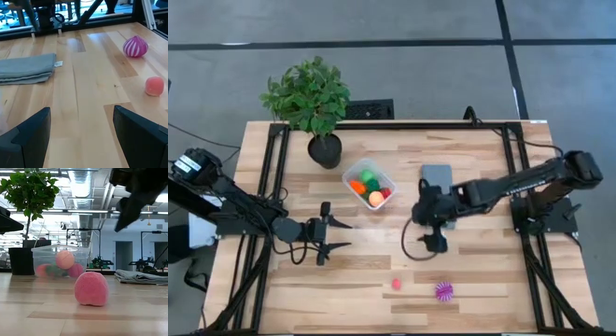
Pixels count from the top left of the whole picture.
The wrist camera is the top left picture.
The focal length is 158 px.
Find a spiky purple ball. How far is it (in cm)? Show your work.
Pixel: (136, 46)
Opposite edges: (127, 39), (143, 55)
Size in pixels = sqrt((143 - 127)^2 + (55 - 39)^2) = 23 px
Real size ≈ 5.3 cm
Distance from the camera = focal length * real size / size in pixels = 158 * 5.3 / 23 = 36.4 cm
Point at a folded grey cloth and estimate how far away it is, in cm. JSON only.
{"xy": [14, 69], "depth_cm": 38.8}
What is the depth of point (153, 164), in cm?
6.4
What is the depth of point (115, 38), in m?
0.507
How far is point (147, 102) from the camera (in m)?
0.261
